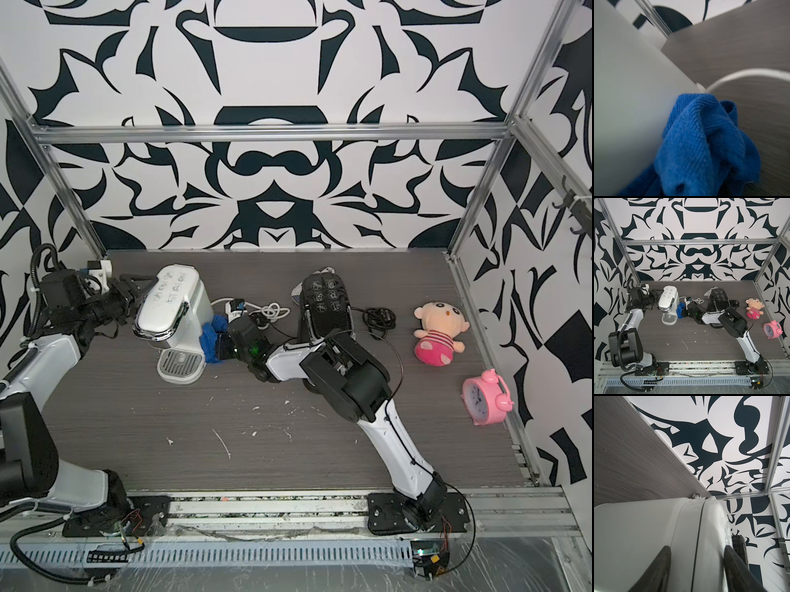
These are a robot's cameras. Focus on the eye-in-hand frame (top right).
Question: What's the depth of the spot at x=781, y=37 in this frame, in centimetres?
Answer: It's 15.9 centimetres away.

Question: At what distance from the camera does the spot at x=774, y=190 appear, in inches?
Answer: Looks like 3.7 inches.

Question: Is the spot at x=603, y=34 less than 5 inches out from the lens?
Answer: Yep

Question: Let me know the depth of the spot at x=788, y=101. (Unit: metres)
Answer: 0.116 metres from the camera.

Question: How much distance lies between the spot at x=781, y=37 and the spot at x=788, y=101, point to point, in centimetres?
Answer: 10.8 centimetres or so.

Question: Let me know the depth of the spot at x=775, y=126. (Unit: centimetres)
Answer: Depth: 11.4 centimetres.

